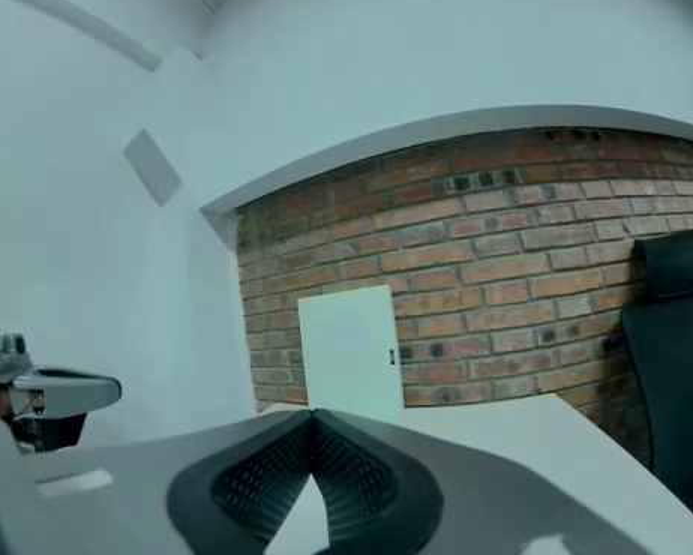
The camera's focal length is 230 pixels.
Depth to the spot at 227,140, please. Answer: 0.606 meters
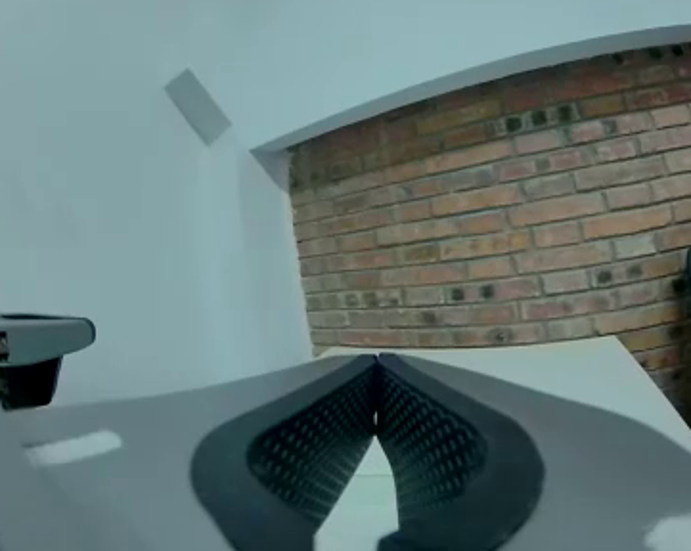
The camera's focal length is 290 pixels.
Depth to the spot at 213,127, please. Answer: 0.795 meters
